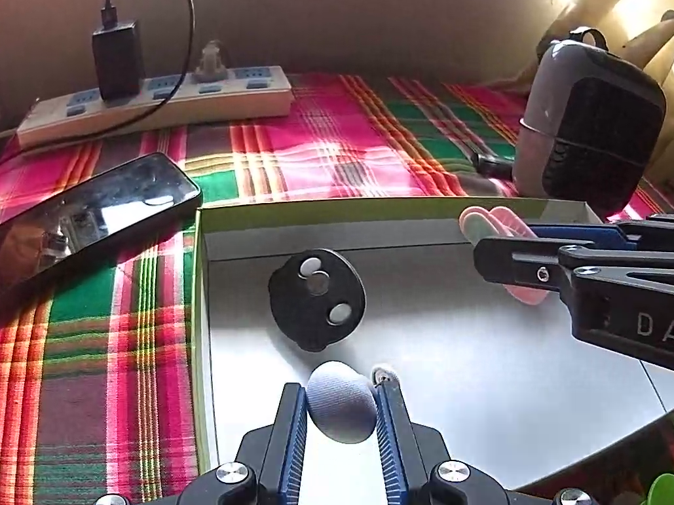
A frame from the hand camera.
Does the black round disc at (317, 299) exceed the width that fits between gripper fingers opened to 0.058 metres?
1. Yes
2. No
2

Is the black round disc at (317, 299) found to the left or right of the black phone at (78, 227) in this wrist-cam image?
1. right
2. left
1

